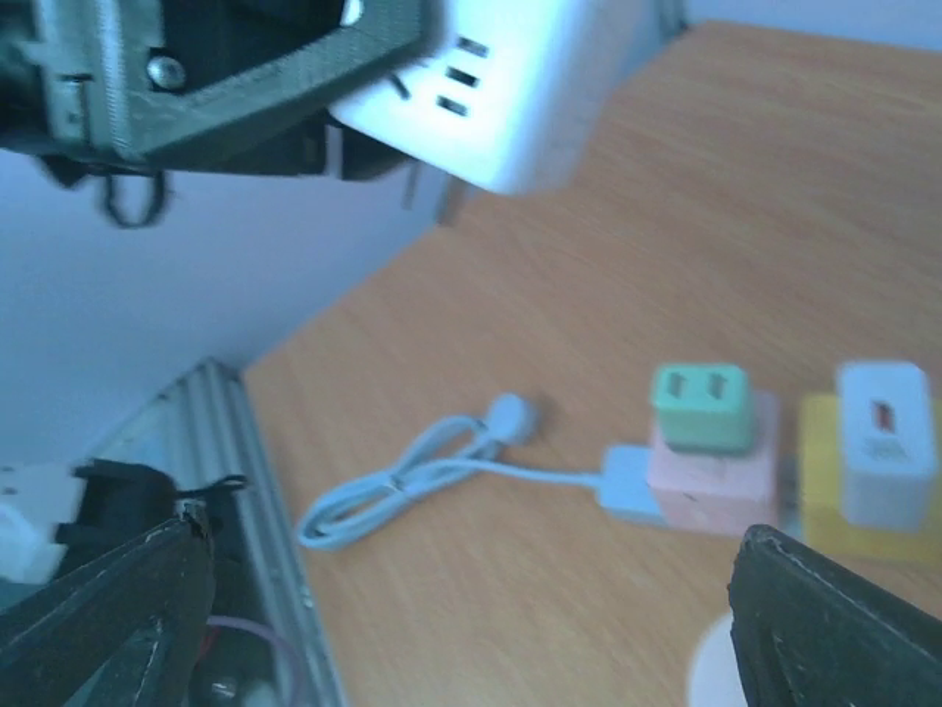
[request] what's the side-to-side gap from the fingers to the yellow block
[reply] right 0.170 metres
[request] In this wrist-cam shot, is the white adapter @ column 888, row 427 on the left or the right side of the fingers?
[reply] right
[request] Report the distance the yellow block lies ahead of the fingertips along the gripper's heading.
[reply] 0.137 metres
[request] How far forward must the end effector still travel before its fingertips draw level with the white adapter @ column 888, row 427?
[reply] 0.110 metres
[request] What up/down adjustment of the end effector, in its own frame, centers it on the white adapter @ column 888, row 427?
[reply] down 0.048 metres
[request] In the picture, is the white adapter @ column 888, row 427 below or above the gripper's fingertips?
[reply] above
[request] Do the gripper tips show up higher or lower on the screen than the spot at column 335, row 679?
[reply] higher
